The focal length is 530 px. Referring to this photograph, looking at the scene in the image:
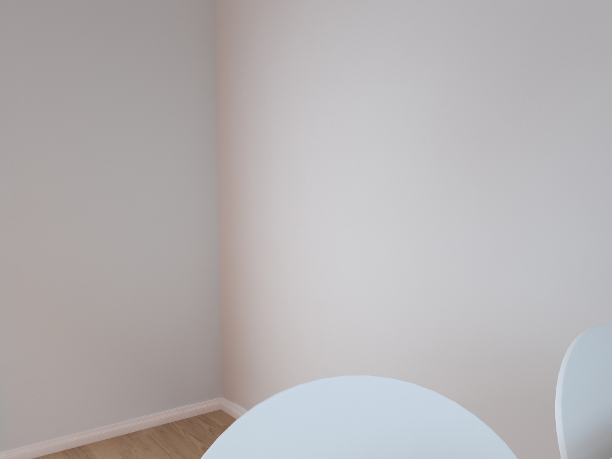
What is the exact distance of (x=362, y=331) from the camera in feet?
6.26

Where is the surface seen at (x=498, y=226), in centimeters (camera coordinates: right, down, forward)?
(57, 1, 144)

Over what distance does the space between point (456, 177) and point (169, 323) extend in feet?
5.55

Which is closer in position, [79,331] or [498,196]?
[498,196]

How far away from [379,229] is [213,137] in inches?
50.8

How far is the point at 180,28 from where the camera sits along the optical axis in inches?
105

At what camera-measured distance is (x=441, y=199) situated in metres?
1.60

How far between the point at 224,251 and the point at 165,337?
0.52m

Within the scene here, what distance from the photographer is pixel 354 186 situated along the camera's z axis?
75.4 inches

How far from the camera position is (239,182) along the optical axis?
8.55ft

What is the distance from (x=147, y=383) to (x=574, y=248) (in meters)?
2.05

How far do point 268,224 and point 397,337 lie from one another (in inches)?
34.2

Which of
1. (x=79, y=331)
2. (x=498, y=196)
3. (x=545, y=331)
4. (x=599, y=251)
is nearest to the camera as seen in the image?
(x=599, y=251)

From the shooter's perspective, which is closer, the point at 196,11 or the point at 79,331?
the point at 79,331

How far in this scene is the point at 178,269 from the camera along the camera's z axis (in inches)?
106

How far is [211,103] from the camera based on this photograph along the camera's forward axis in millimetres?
2779

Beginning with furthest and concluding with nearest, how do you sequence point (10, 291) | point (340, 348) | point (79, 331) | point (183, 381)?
point (183, 381) → point (79, 331) → point (10, 291) → point (340, 348)

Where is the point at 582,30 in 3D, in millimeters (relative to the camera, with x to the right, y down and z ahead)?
(685, -452, 1241)

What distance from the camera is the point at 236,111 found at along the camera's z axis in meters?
2.61

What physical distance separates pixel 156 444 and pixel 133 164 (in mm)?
1306

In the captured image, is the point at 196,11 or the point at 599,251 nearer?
the point at 599,251

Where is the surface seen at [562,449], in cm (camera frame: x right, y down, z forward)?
(37, 31, 72)

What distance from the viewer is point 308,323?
2.18 meters
